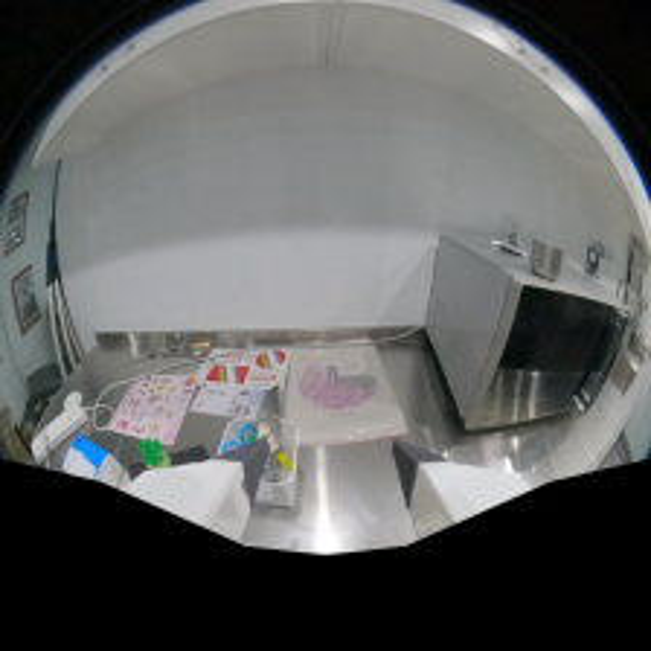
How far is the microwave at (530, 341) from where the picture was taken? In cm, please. Somewhere near 45.2 cm.
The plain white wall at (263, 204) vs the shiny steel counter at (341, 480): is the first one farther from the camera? yep
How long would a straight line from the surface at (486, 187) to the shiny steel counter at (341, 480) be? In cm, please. About 74.0 cm, straight-line.
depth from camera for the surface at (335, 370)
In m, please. 0.577 m.
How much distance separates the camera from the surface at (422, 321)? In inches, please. About 26.6 in.
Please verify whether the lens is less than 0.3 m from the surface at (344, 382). nope
